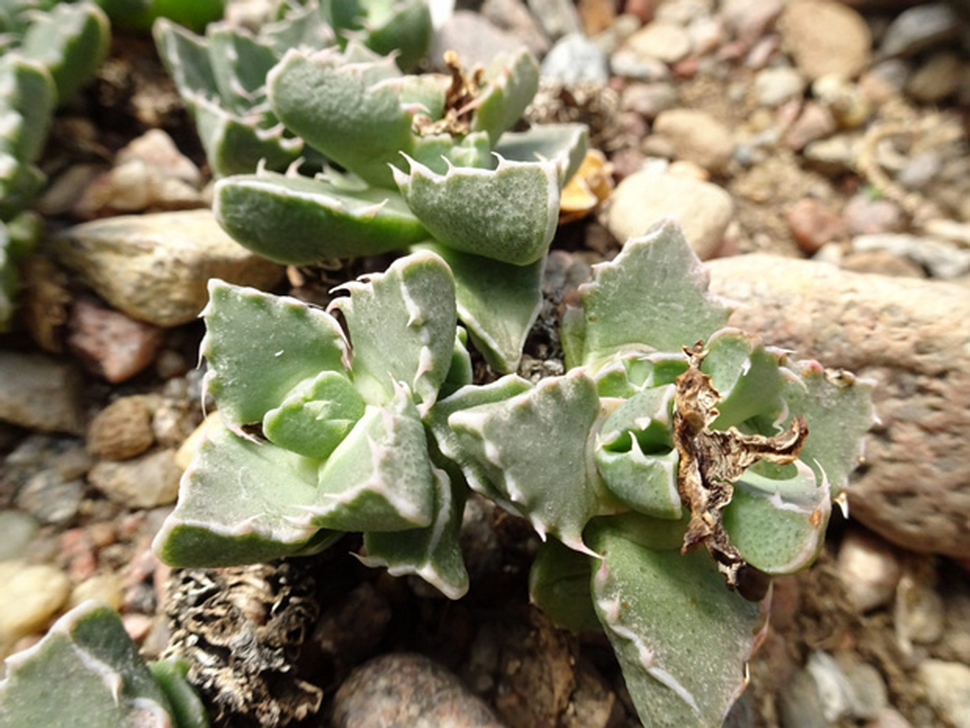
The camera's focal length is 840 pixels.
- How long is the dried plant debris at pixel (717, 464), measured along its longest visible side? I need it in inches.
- around 1.0 inches
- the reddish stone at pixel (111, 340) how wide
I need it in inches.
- 0.4 inches wide.
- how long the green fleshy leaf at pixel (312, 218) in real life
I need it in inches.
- Looks like 1.0 inches.
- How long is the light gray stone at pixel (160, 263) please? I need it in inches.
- 1.3 inches.
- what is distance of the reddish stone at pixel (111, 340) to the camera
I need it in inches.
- That's 4.8 inches.
